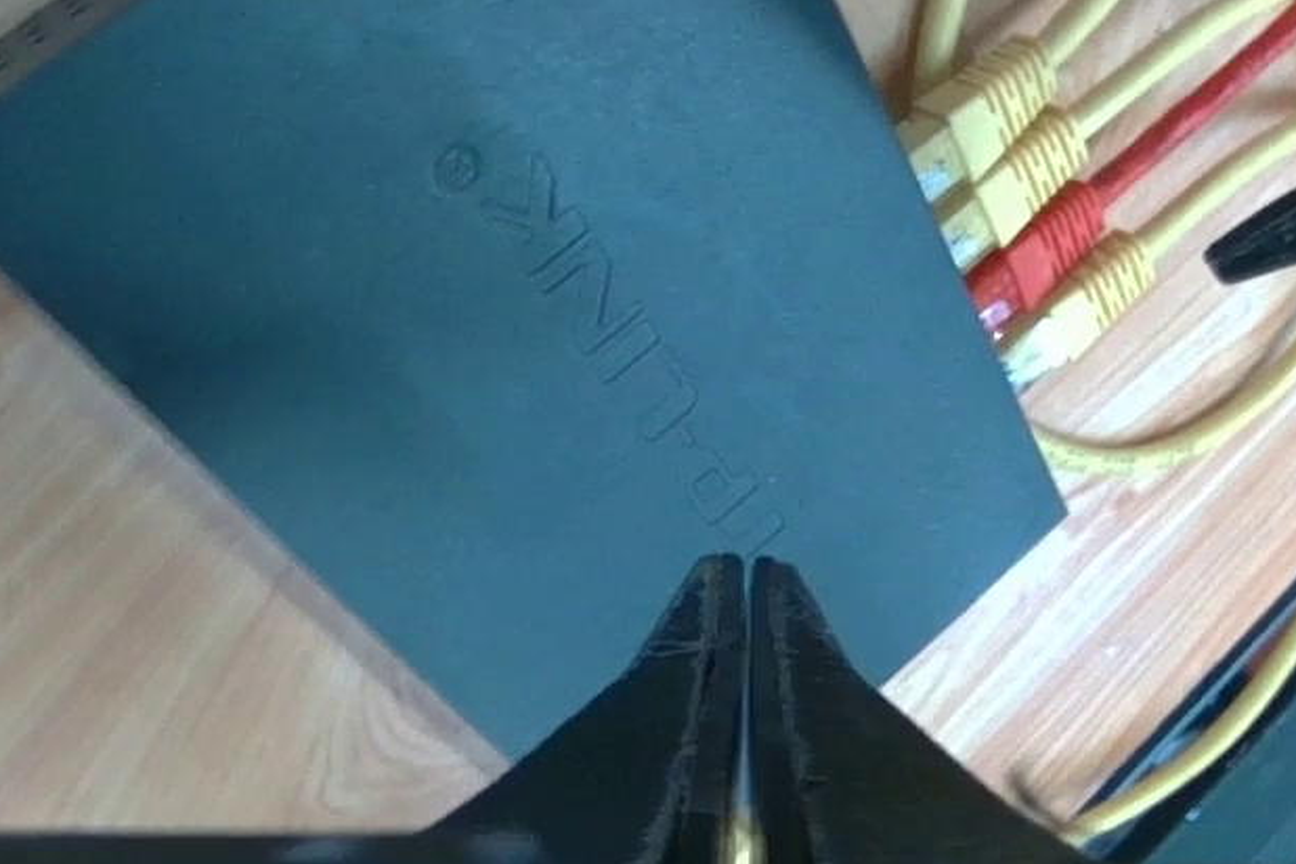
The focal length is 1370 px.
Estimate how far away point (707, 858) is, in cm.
7.8
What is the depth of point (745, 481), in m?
0.20
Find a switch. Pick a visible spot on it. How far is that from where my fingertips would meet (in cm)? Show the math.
Where the fingertips would meet: pixel (744, 602), depth ≈ 14.9 cm
Switch: pixel (462, 258), depth ≈ 16.7 cm
Ahead = object depth - fingertip depth = 16.7 - 14.9 = 1.8 cm
Right of the fingertips ≈ -3.5 cm
Down from the fingertips ≈ -4.0 cm
Distance = sqrt(ahead^2 + right^2 + down^2) = sqrt(1.8^2 + (-3.5)^2 + (-4.0)^2) = 5.6 cm
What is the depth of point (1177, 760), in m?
0.34
